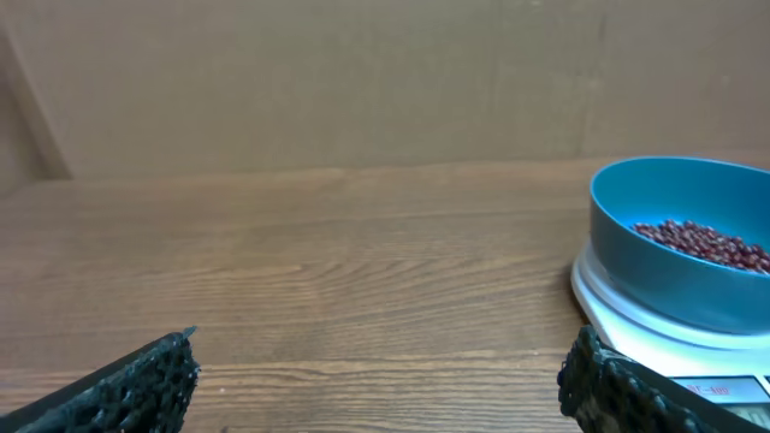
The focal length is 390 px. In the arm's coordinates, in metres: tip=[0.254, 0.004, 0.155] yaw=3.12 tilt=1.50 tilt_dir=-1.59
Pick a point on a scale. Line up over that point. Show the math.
Scale: pixel (712, 361)
Spot straight below the gripper: below the picture
Error right in the picture ≈ 0.213 m
Error up in the picture ≈ 0.108 m
Picture right, in the arm's axes = (cos(yaw), sin(yaw)) = (cos(3.12), sin(3.12)) = (-1.000, 0.022)
Picture up, in the arm's axes = (-sin(yaw), cos(yaw)) = (-0.022, -1.000)
Move = error right · picture right + error up · picture up = 0.213 · (-1.000, 0.022) + 0.108 · (-0.022, -1.000) = (-0.215, -0.103) m
Target = tip + move = (0.254, 0.004) + (-0.215, -0.103) = (0.039, -0.099) m
Length of the move = √((-0.215)² + (-0.103)²) = 0.238 m
Lined up already (within 0.02 m)? 0.238 ≥ 0.02, so no
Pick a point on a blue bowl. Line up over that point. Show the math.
Blue bowl: pixel (651, 190)
Spot straight below the gripper: below the picture
Error right in the picture ≈ 0.240 m
Error up in the picture ≈ 0.251 m
Picture right, in the arm's axes = (cos(yaw), sin(yaw)) = (cos(3.12), sin(3.12)) = (-1.000, 0.022)
Picture up, in the arm's axes = (-sin(yaw), cos(yaw)) = (-0.022, -1.000)
Move = error right · picture right + error up · picture up = 0.240 · (-1.000, 0.022) + 0.251 · (-0.022, -1.000) = (-0.246, -0.246) m
Target = tip + move = (0.254, 0.004) + (-0.246, -0.246) = (0.008, -0.242) m
Length of the move = √((-0.246)² + (-0.246)²) = 0.348 m
Lined up already (within 0.02 m)? 0.348 ≥ 0.02, so no
